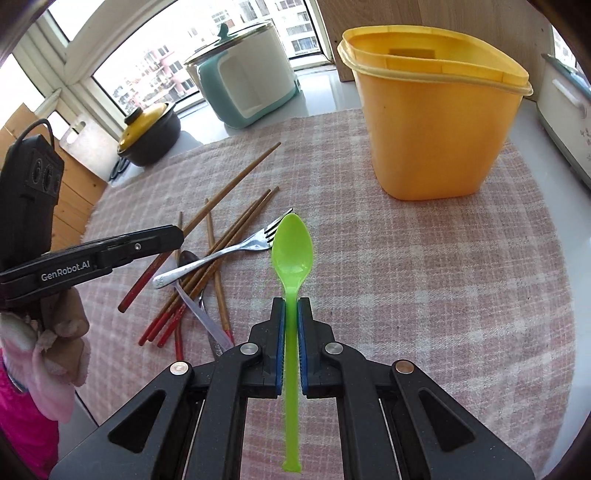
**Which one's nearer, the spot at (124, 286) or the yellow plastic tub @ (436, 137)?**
yellow plastic tub @ (436, 137)

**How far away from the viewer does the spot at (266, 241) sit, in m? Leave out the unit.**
0.225

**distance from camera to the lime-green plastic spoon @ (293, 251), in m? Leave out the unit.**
0.131

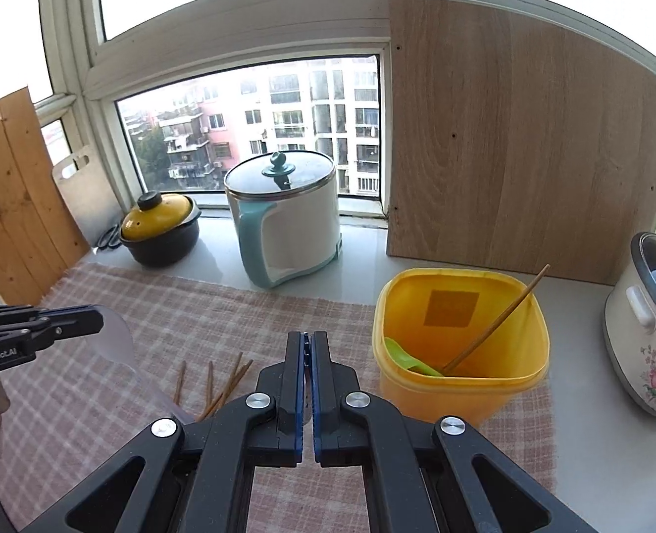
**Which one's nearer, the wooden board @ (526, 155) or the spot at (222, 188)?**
wooden board @ (526, 155)

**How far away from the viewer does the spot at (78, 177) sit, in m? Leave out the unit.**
0.520

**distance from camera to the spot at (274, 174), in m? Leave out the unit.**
0.420

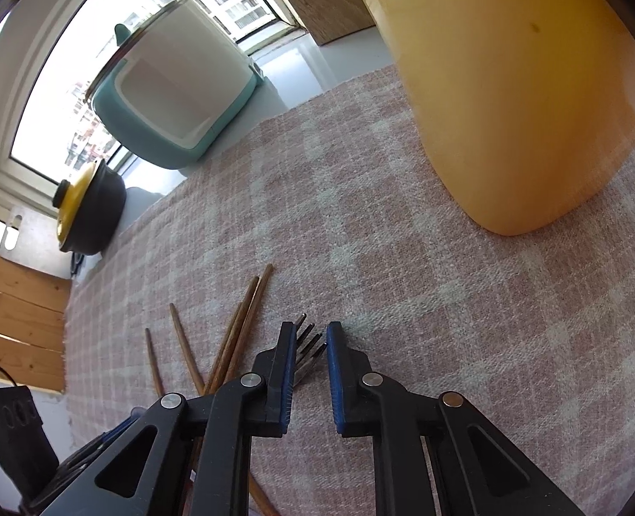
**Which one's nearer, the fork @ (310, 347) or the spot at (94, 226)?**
fork @ (310, 347)

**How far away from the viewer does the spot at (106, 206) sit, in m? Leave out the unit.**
0.294

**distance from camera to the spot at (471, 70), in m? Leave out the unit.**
0.040

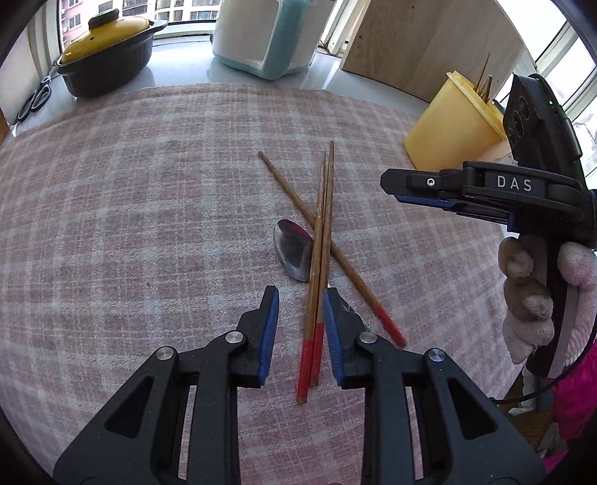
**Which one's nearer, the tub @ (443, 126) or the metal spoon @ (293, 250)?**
metal spoon

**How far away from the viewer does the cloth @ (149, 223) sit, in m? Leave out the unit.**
0.151

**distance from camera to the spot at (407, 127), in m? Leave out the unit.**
0.331

